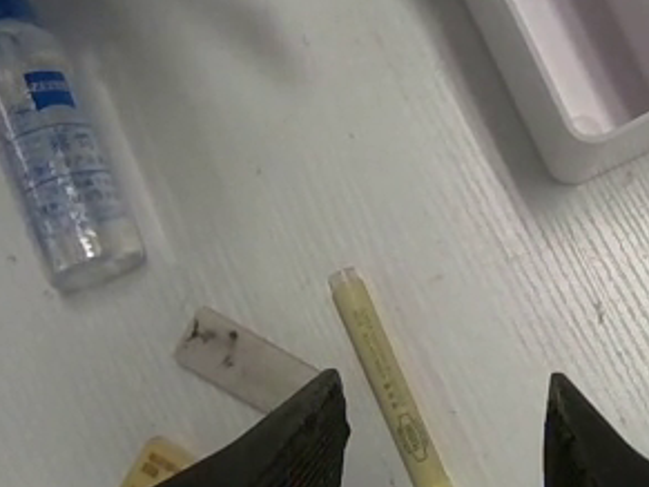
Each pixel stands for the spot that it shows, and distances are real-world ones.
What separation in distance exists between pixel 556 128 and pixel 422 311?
3.48 inches

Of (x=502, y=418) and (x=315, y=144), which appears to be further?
(x=315, y=144)

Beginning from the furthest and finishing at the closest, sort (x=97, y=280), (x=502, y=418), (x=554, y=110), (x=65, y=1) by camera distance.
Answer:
(x=65, y=1) > (x=97, y=280) > (x=502, y=418) > (x=554, y=110)

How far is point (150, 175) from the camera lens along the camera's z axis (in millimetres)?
332

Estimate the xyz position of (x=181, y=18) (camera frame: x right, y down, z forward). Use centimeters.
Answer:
(-5.0, -8.1, 33.7)

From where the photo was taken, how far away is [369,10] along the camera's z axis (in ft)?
1.069

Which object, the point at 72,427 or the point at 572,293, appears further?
the point at 72,427

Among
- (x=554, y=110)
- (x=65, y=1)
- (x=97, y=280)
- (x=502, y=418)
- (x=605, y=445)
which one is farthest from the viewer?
(x=65, y=1)

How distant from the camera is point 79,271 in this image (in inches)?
12.17

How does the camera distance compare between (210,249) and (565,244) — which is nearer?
(565,244)

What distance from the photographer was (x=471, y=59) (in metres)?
0.317

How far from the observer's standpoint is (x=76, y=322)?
12.96 inches

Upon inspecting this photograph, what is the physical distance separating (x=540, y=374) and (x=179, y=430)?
0.129 m

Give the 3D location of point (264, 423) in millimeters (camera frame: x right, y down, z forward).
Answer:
(-8, 25, 123)

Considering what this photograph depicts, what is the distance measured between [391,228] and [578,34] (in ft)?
0.316

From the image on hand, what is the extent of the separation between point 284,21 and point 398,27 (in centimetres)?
4.2

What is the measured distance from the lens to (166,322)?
12.75 inches

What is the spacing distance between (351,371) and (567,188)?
0.101 metres

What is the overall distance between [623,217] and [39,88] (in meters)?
0.203

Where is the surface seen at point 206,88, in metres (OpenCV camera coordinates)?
(-0.041, -0.056, 0.332)

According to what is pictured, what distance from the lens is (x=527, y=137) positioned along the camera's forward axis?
31.0cm

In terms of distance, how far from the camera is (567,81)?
0.999ft

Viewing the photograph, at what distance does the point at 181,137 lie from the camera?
1.088 feet
